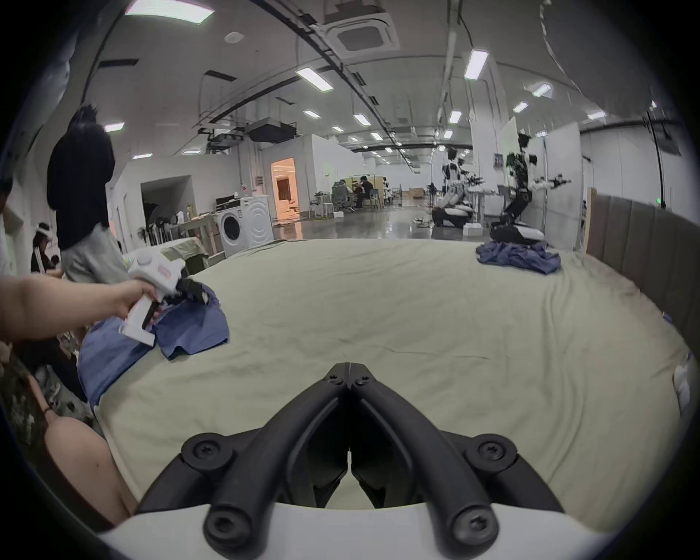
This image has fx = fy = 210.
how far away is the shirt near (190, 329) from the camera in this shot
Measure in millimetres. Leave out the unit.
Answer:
342
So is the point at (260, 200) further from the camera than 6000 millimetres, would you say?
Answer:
nope
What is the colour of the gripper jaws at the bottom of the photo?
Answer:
The gripper jaws are black.
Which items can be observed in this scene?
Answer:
The scene includes a bed with a sheet, crumpled blue cloths, a hand-held gripper device, people, robots, a white front-loading appliance and ceiling lights.
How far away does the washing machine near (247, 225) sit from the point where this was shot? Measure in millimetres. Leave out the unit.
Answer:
2500
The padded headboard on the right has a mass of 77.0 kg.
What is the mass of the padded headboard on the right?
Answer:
The mass of the padded headboard is 77.0 kg.
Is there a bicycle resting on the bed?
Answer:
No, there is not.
